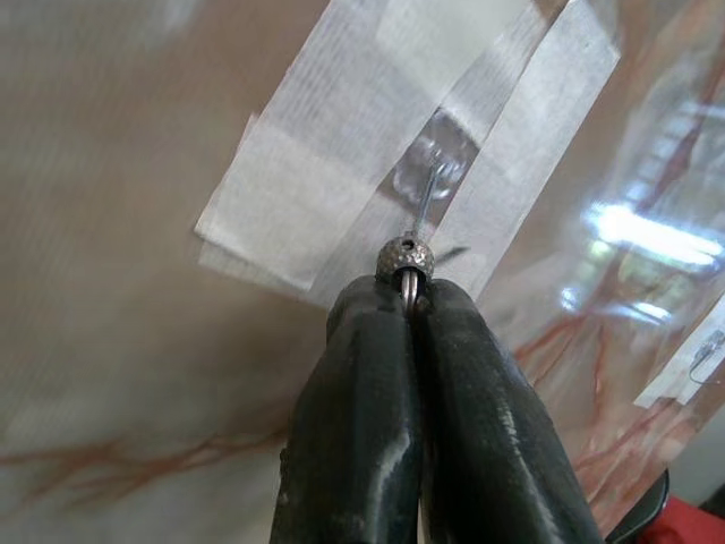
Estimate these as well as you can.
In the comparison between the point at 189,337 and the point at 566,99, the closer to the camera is the point at 189,337.
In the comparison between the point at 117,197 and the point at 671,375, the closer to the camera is the point at 117,197.
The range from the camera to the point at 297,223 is 101 millimeters.
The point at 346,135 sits 97 millimeters from the camera.
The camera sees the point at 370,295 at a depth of 94 millimeters.
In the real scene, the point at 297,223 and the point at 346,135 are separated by 22 millimeters, point to point.
